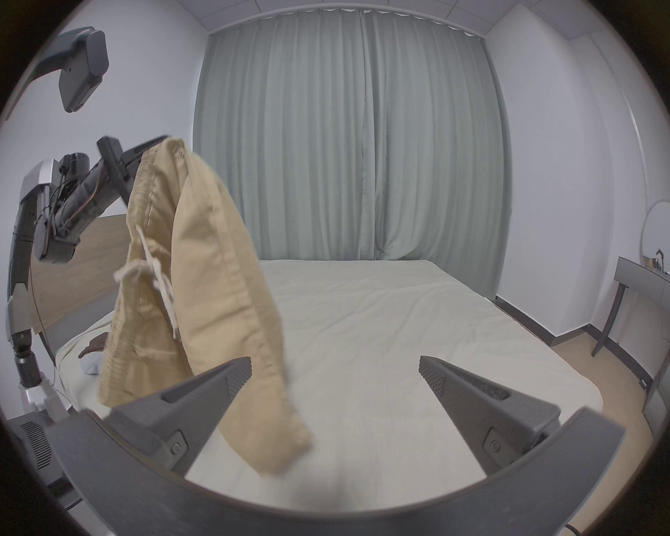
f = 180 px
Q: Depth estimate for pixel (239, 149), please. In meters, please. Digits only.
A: 1.23
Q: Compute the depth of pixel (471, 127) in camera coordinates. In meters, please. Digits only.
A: 1.03
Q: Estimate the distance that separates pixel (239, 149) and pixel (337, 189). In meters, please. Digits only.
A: 0.89
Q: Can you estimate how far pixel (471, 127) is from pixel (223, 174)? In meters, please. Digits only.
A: 2.12
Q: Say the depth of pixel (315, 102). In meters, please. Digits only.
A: 1.10
